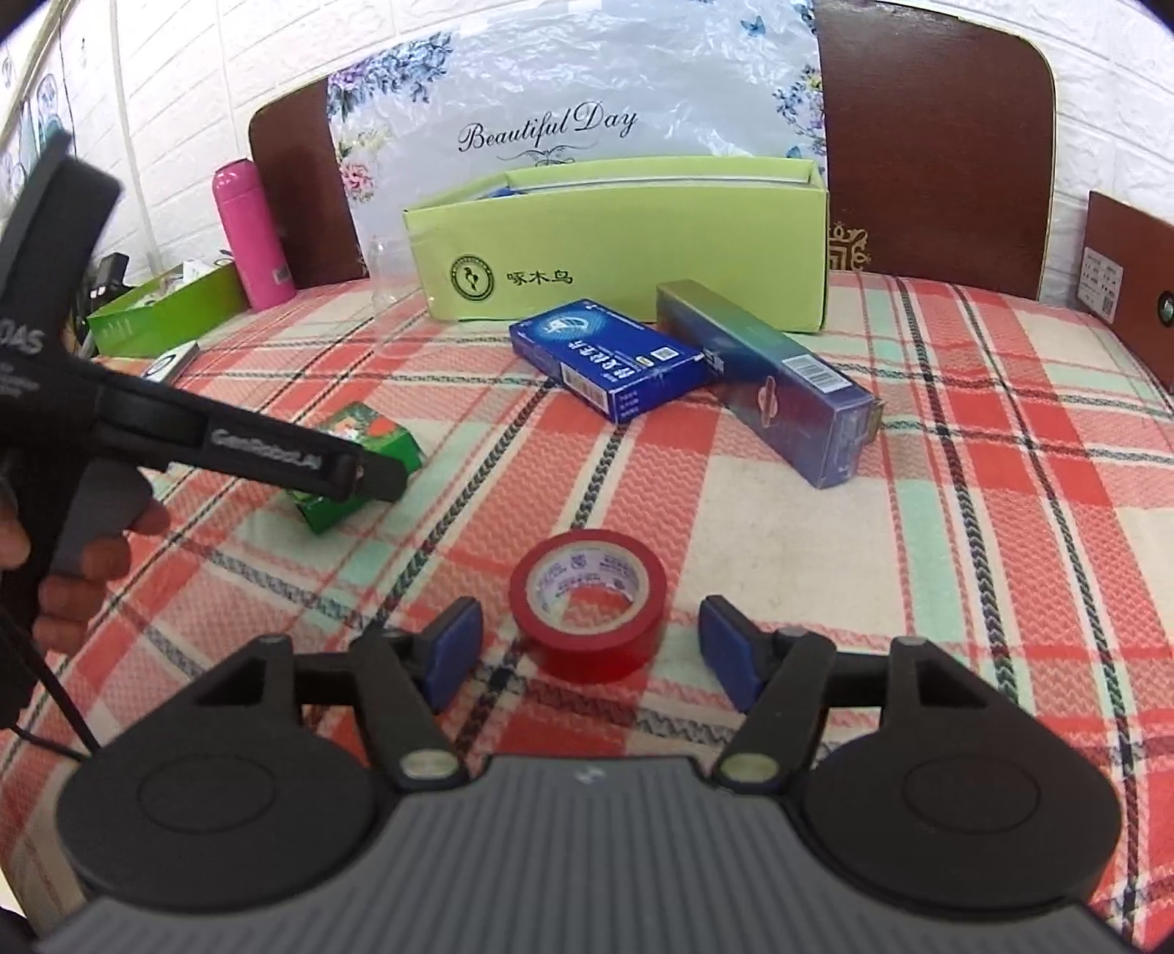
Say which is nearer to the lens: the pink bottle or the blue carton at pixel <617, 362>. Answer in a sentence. It's the blue carton.
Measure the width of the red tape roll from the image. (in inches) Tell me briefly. Probably around 1.6 inches.
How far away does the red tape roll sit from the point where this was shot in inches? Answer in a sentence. The camera is 5.9 inches from the red tape roll.
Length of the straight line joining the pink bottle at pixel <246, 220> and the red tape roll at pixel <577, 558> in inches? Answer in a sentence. The distance is about 24.3 inches.
